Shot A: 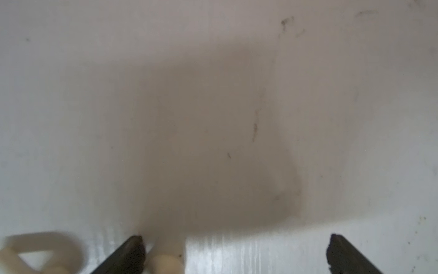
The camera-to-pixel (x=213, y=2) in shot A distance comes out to 94 mm.
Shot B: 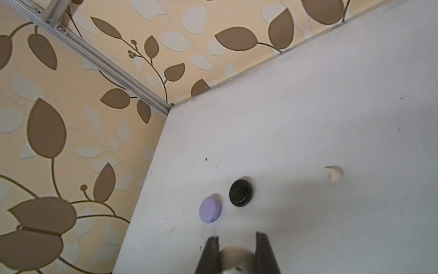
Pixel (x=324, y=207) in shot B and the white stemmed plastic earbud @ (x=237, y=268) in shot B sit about 258 mm from each other.
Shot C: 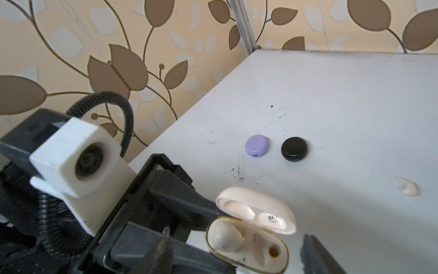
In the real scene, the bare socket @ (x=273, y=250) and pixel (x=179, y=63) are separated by 666 mm, point to point.
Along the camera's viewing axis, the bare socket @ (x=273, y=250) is 133 mm out.
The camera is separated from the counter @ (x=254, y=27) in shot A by 98 mm.
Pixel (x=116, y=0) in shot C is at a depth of 558 mm.
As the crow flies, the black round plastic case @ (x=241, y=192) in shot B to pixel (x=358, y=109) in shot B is 246 mm.
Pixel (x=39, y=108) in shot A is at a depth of 91 mm.
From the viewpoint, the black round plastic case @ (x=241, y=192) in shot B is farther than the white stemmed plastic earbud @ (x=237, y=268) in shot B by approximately 299 mm.
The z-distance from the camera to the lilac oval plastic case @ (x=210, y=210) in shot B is 434 mm.
